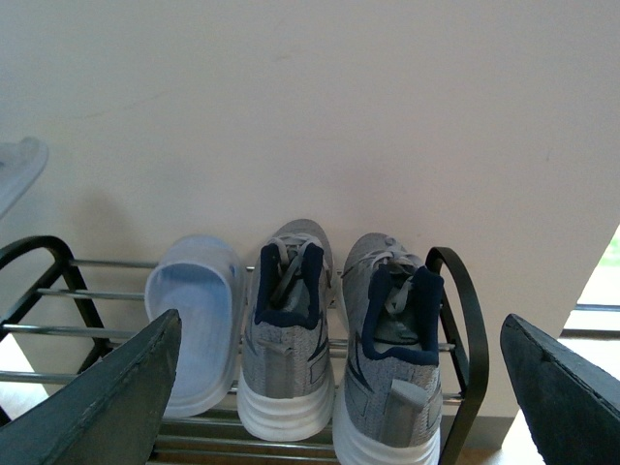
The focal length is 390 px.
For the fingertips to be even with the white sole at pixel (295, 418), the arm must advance 4.1 inches.
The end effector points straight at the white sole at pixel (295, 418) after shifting 0.7 inches to the left and 7.5 inches down.
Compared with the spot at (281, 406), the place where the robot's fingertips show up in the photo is higher.
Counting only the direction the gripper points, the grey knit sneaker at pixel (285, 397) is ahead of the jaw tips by 4.3 inches.
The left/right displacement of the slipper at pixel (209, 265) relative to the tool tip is 4.1 inches to the left.
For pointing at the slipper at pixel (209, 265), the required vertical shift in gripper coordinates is down.
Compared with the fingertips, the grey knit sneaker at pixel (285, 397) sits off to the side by 1.1 inches to the left.
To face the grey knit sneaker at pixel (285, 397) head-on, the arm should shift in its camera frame down.
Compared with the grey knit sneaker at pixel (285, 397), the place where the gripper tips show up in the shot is higher.
